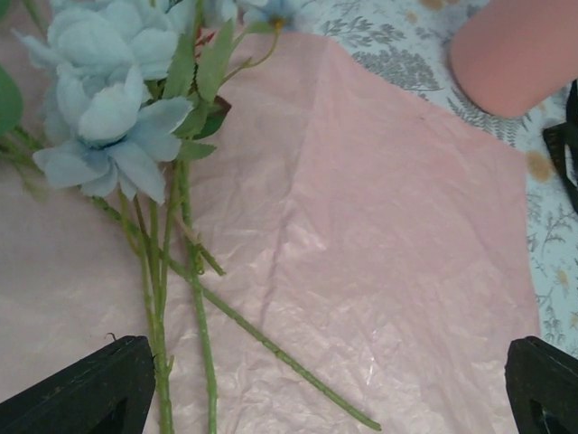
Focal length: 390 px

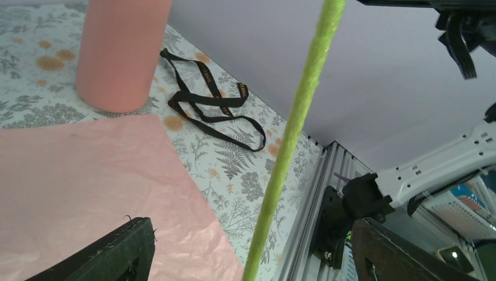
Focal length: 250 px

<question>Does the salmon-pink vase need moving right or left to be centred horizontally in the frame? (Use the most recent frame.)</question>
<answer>right</answer>
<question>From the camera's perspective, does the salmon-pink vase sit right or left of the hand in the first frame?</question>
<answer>right</answer>
